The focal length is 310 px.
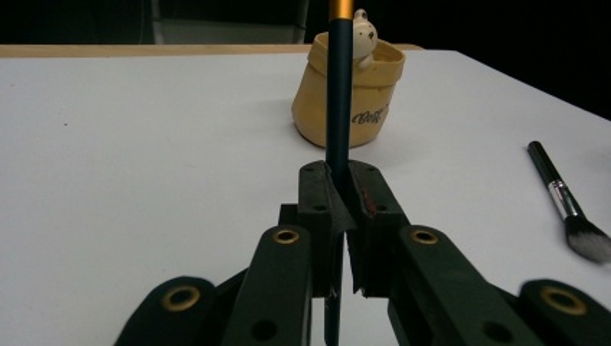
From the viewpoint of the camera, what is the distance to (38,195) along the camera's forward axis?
0.178 m

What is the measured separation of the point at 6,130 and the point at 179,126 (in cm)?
11.2

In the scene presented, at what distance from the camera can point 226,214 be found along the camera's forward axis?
7.57 inches

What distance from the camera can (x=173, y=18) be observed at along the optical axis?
1.493m

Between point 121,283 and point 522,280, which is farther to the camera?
point 522,280

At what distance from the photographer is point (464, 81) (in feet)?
1.567

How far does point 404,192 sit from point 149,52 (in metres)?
0.380

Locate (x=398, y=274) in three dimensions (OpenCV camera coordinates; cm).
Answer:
(2.0, 2.2, 6.9)

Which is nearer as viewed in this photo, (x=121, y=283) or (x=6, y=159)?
(x=121, y=283)

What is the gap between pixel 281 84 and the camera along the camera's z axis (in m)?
0.358

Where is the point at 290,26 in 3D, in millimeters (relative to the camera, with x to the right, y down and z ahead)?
(-88, -821, 1743)

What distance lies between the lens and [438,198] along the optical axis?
240 millimetres

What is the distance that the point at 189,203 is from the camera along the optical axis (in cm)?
19.3

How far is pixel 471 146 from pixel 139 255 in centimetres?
30.7

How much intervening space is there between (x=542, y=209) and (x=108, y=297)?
0.302m

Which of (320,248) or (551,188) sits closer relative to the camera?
(320,248)

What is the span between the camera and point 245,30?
1.667 meters
